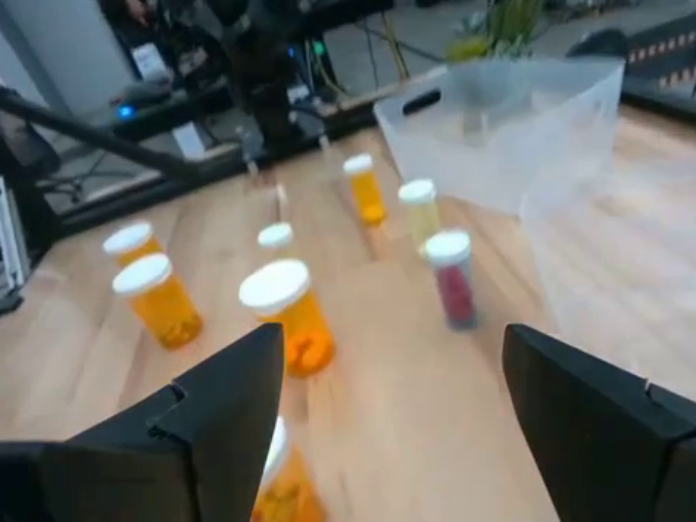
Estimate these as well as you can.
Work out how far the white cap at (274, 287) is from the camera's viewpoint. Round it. Approx. 0.29 m
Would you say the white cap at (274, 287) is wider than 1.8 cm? Yep
